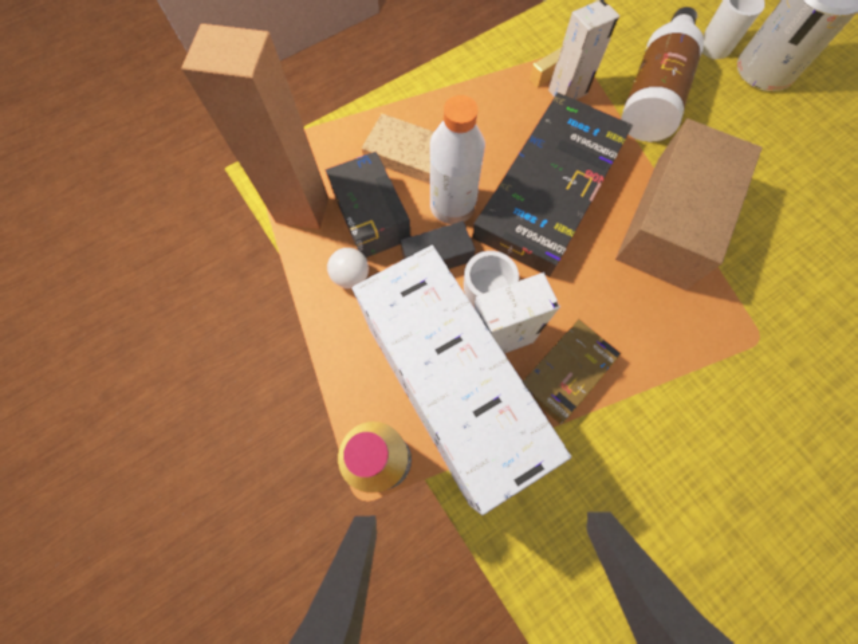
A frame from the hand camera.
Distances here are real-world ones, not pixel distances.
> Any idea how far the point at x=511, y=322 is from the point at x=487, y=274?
About 13.6 cm
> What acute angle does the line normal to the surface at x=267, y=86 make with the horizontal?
About 0°
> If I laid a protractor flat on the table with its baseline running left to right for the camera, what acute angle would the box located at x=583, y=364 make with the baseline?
About 47°
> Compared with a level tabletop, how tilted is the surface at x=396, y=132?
About 0°
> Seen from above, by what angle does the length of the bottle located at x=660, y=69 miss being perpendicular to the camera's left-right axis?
About 24°
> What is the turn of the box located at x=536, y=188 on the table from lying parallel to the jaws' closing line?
About 59°
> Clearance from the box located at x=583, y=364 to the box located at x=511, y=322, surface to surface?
About 1.8 cm
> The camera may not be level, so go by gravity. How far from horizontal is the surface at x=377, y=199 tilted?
About 0°
